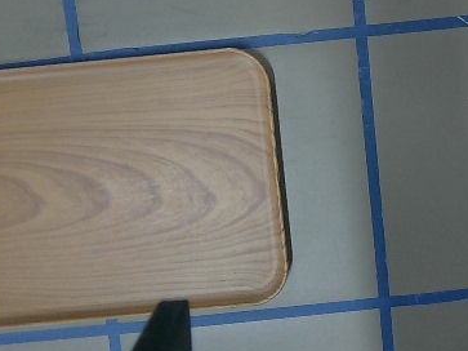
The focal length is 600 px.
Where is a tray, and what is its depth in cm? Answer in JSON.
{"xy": [107, 187], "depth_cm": 52.0}
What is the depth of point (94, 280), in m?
0.528
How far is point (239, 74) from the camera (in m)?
0.512
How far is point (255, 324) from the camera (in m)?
0.534
